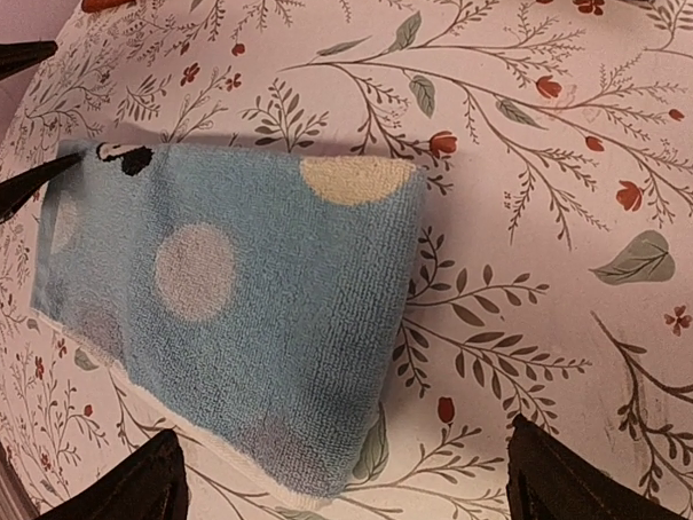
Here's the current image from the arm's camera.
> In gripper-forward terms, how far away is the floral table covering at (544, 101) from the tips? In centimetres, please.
Approx. 8.7 centimetres
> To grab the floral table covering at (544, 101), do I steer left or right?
Right
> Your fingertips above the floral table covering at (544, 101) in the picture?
No
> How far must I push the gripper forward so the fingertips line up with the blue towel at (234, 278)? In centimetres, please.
Approx. 7.3 centimetres
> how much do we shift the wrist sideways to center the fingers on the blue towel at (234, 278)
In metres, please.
Left by 0.045 metres
